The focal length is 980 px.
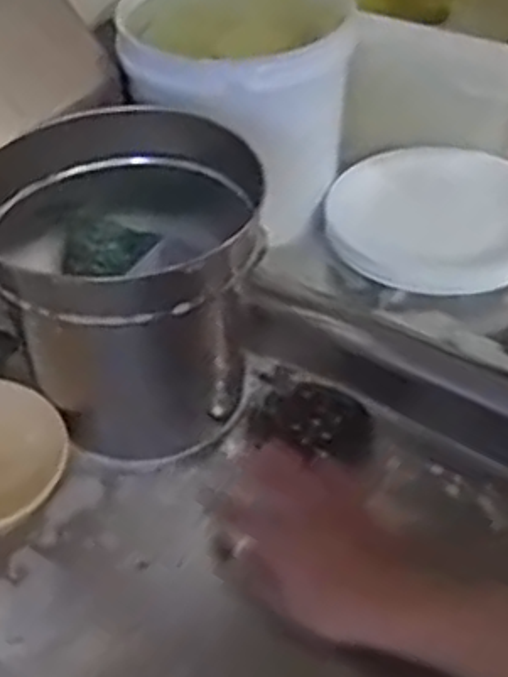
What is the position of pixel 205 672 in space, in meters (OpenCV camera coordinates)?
(-0.031, 0.211, 0.610)

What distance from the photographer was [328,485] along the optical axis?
0.673 metres

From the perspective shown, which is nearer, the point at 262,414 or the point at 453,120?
the point at 262,414

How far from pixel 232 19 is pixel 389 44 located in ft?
0.508

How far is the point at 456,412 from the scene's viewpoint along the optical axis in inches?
29.18

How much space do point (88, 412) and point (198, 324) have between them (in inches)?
4.15

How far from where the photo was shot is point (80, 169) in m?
0.757

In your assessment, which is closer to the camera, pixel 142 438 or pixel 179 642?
pixel 179 642

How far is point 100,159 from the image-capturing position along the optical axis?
76.0 centimetres

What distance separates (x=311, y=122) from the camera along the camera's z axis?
82.4cm

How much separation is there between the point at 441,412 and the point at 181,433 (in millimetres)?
195

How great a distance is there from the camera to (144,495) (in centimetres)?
72.1

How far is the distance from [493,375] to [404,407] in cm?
7.2

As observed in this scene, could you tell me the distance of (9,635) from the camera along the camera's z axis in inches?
25.22

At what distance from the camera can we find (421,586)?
59.3 centimetres

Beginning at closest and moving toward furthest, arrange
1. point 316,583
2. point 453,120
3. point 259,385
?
1. point 316,583
2. point 259,385
3. point 453,120

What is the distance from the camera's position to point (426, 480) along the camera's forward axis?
727 millimetres

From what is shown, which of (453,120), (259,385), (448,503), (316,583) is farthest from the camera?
(453,120)

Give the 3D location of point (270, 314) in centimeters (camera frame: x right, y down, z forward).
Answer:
(1.3, -1.8, 78.9)

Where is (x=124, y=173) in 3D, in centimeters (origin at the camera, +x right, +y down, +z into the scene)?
(-9.9, -12.6, 75.3)

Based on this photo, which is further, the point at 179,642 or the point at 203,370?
the point at 203,370

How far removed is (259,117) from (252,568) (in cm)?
36.3

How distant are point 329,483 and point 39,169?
0.336 metres
